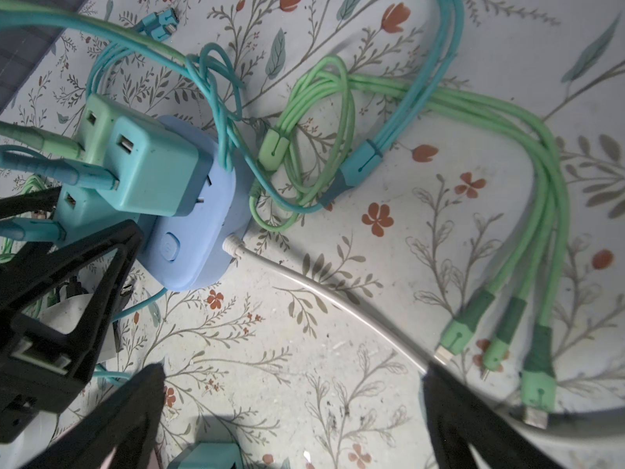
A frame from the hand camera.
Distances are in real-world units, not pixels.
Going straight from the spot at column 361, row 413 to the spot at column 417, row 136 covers 5.7 inches.
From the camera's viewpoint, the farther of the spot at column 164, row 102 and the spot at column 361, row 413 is the spot at column 164, row 102.
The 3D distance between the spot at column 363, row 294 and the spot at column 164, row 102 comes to 8.6 inches.
